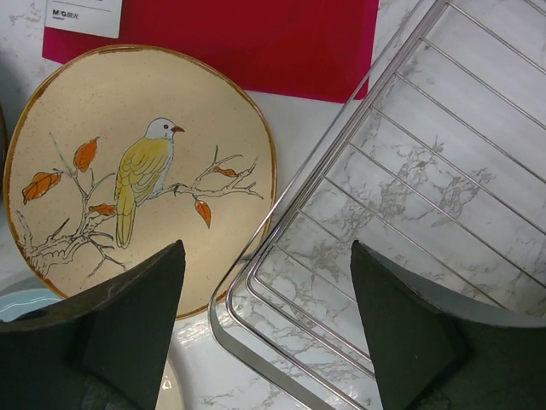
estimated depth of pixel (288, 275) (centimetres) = 26.7
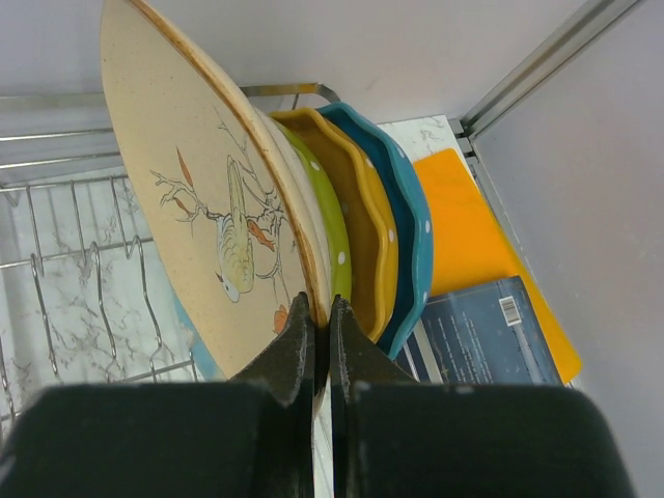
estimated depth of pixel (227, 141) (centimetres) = 15.3
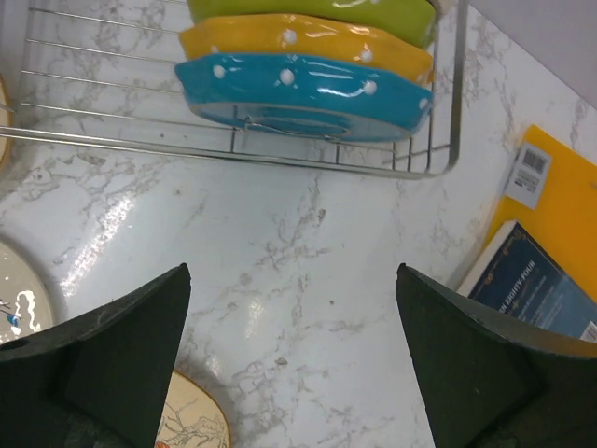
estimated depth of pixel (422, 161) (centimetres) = 41.9
